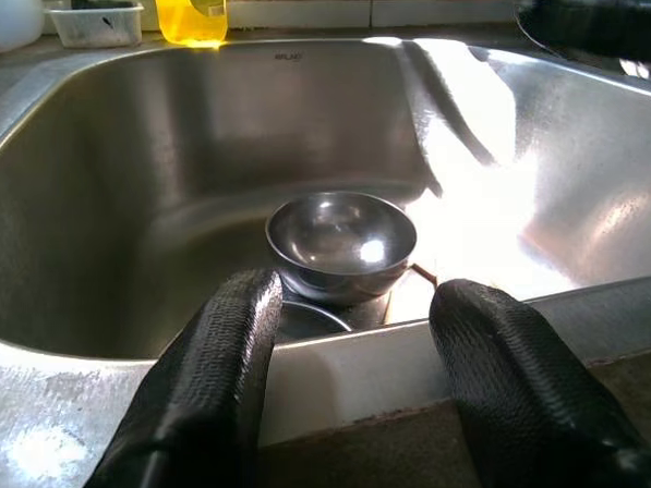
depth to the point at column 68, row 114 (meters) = 0.331
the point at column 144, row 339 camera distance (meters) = 0.372
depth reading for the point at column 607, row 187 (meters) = 0.374
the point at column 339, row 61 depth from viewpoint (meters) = 0.518
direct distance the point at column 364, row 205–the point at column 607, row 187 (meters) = 0.225
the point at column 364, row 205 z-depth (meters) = 0.483
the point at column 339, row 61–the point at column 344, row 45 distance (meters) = 0.018
